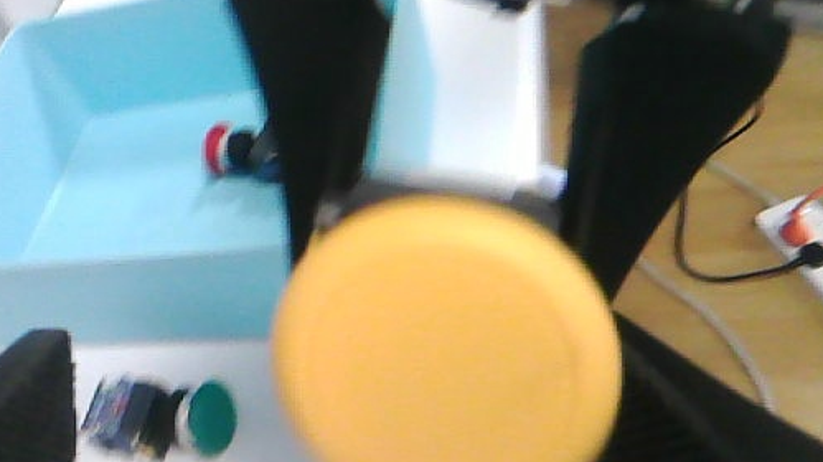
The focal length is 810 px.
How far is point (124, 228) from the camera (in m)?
0.565
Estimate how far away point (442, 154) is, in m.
0.517
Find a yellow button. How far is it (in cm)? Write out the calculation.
Pixel: (447, 352)
Opposite edges: (274, 354), (619, 354)
Size in pixels = 619 - 274 = 345 px
Actual size ≈ 3.5 cm
Distance from the camera = focal length · actual size / size in pixels = 810 · 3.5 / 345 = 8.2 cm
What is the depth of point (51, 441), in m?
0.099
